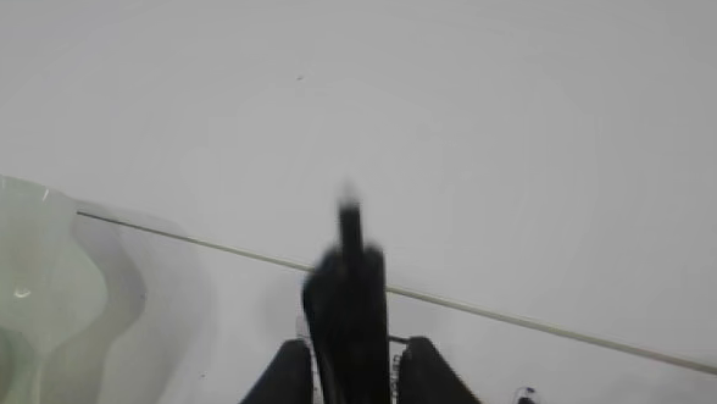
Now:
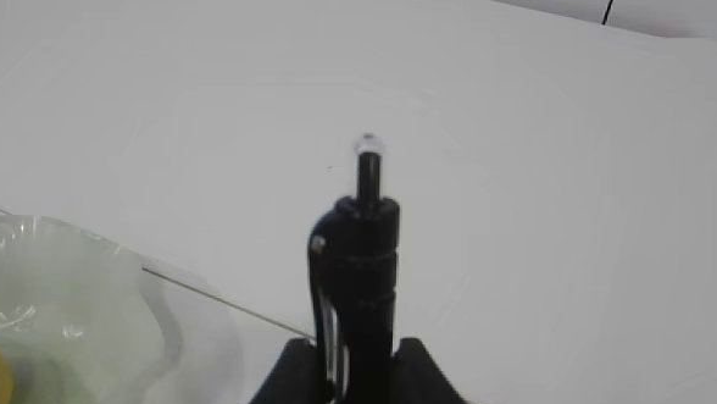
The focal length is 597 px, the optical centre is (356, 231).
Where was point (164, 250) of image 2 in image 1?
[117, 193]
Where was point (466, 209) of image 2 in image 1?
[458, 98]
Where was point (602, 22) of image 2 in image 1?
out of view
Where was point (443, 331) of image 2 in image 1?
[443, 236]
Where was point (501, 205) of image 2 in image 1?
[498, 88]
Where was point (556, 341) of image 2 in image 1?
[578, 227]
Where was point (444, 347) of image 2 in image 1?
[446, 253]
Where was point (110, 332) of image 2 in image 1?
[53, 288]
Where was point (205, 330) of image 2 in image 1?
[169, 273]
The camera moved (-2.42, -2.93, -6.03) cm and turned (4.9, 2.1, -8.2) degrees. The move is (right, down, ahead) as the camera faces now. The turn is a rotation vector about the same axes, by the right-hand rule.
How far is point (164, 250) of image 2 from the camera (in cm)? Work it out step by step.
Same point in image 1: (117, 193)
Lens distortion: small
Corrected for the turn = (117, 193) rotated by (-4.9, -2.1, 8.2) degrees = (97, 208)
Shift in x = 97 − 164 = -67 px
Pixels from centre = 97 − 356 = -259 px
Depth = (focal length × move right − pixels from centre × move ahead) ÷ shift = (597 × (-2.42) − (-259) × (-6.03)) ÷ (-67) = (-1444.74 − 1561.77) ÷ (-67) = -3006.51 ÷ (-67) = 44.9 cm
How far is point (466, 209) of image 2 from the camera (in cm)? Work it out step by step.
Same point in image 1: (458, 98)
Lens distortion: small
Corrected for the turn = (458, 98) rotated by (-4.9, -2.1, 8.2) degrees = (448, 165)
Shift in y = 165 − 209 = -44 px
Pixels from centre = 165 − 231 = -66 px
Depth = (focal length × move down − pixels from centre × move ahead) ÷ shift = (597 × (-2.93) − (-66) × (-6.03)) ÷ (-44) = (-1749.21 − 397.98) ÷ (-44) = -2147.19 ÷ (-44) = 48.8 cm
